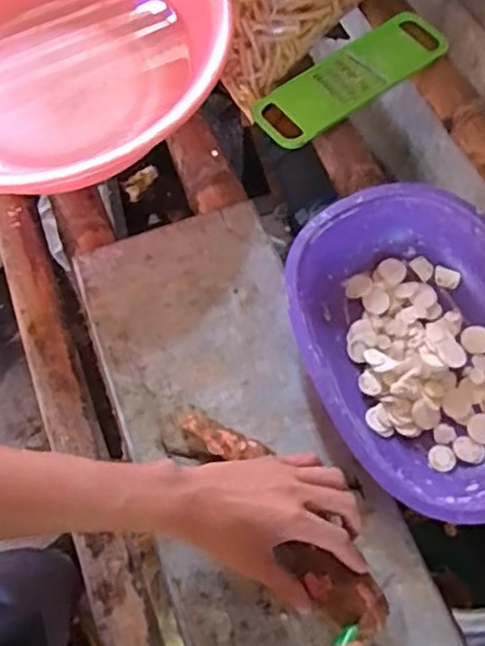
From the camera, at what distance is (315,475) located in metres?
0.537

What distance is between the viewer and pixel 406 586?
57.8 cm

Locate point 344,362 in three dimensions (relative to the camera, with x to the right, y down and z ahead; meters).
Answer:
(0.098, 0.035, 0.661)

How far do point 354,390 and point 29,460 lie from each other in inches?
12.28

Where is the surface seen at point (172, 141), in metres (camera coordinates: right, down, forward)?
(-0.082, -0.213, 0.761)

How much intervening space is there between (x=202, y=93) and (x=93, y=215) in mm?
184

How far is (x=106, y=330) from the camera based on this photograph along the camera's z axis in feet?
2.148

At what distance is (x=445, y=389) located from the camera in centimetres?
64.8

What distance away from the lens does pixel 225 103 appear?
1.102 meters

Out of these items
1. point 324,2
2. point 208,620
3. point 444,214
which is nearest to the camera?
point 208,620

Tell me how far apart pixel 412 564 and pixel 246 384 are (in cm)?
20.3

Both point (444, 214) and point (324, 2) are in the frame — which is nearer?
point (444, 214)

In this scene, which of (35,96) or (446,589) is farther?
(446,589)

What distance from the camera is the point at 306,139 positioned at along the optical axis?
0.754 m

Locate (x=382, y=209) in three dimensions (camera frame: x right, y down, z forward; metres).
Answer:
(0.137, -0.115, 0.663)

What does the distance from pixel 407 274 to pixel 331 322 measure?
0.092 m

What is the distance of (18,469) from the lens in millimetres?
462

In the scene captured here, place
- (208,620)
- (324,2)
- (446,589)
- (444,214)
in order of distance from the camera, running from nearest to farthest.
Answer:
(208,620) → (444,214) → (324,2) → (446,589)

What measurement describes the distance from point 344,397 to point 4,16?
618mm

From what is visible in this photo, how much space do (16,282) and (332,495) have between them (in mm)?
386

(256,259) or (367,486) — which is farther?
(256,259)

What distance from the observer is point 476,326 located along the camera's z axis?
0.658 metres

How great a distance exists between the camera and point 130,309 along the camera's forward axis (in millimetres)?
666
